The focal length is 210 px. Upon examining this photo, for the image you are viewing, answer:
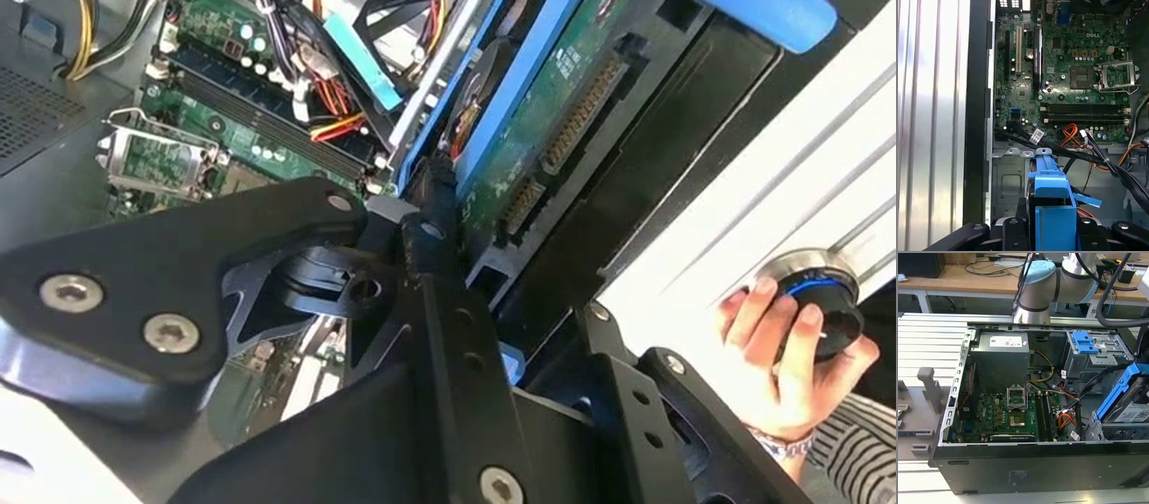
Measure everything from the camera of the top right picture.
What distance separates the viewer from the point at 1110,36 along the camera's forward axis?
384 millimetres

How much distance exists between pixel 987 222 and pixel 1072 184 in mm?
209

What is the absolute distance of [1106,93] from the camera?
374 mm

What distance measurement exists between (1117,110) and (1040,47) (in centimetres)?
17.5

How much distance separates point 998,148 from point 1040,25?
21.9 cm

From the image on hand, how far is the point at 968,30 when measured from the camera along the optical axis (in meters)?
0.224

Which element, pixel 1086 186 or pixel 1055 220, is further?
pixel 1086 186

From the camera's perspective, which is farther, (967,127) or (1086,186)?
(1086,186)

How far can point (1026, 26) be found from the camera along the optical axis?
388 mm

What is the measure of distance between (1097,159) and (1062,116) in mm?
94

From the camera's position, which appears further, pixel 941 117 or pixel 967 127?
pixel 941 117

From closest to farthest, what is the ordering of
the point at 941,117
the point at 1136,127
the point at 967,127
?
the point at 967,127, the point at 1136,127, the point at 941,117

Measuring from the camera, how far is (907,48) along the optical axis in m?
0.406

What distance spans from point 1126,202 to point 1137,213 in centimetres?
5.4

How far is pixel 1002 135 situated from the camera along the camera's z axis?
32.8cm

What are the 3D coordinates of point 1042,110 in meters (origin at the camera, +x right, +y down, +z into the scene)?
(0.033, -0.025, 0.354)

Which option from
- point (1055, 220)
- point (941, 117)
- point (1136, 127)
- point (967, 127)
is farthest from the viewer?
point (941, 117)

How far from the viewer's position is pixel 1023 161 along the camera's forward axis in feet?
1.243

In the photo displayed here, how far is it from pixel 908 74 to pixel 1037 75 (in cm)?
25.6

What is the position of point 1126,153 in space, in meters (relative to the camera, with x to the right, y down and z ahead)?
(0.176, 0.048, 0.344)

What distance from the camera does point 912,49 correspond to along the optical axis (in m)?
0.405

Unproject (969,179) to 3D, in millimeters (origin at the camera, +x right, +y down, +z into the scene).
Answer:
(-54, 53, 208)

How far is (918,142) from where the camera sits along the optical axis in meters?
0.389
